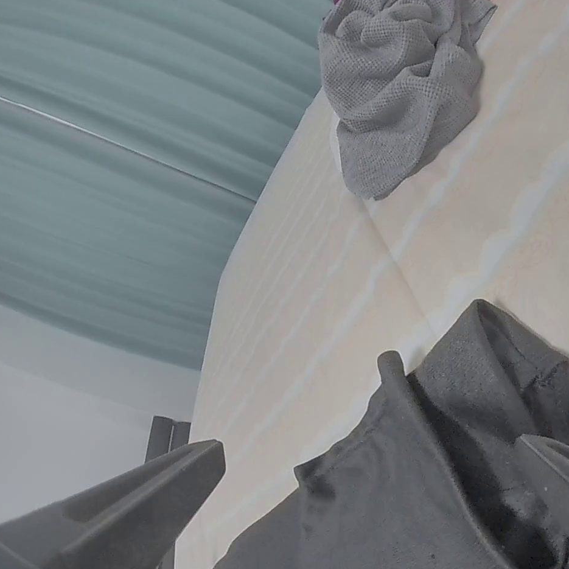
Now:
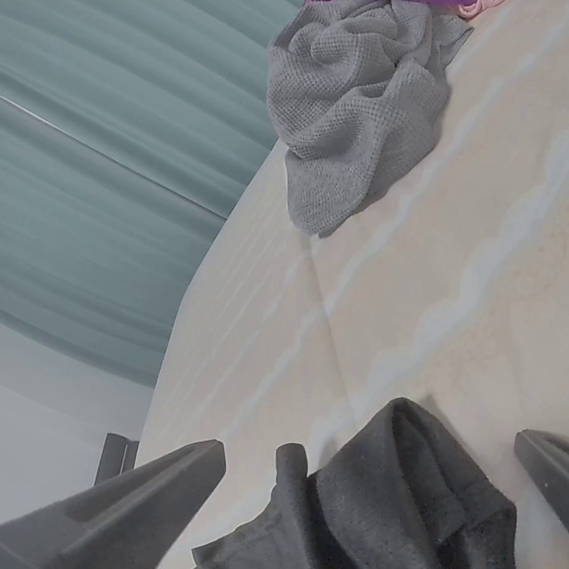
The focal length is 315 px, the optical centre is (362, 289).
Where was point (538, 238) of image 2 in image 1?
[567, 180]
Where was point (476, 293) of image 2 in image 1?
[525, 223]
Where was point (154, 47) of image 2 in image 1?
[169, 39]
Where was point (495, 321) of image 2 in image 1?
[541, 241]
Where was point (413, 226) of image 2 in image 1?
[466, 180]
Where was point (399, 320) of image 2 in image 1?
[464, 252]
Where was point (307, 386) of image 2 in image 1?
[385, 317]
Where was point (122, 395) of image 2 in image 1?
[164, 379]
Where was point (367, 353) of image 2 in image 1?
[440, 281]
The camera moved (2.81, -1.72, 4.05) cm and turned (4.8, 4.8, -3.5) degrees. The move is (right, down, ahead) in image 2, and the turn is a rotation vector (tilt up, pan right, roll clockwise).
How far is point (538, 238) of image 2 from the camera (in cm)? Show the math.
In image 1: (567, 180)
Lens distortion: too large to triangulate
Depth by eye ≈ 10.1 cm
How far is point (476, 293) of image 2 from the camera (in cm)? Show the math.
In image 1: (525, 223)
Lens distortion: too large to triangulate
Depth by eye ≈ 11.4 cm
